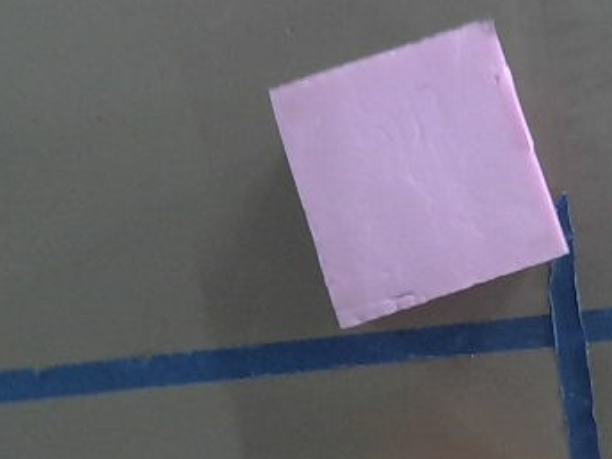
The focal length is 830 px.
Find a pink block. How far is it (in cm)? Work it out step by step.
Pixel: (408, 144)
Opposite edges: (377, 54), (455, 290)
Span in pixels = √((455 − 377)² + (290 − 54)²) = 249 px
Actual span ≈ 6.2 cm
Depth = focal length × actual span ÷ span in pixels = 830 × 6.2 ÷ 249 = 20.7 cm
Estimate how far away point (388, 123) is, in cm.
20.6
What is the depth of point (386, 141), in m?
0.205
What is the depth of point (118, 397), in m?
0.253
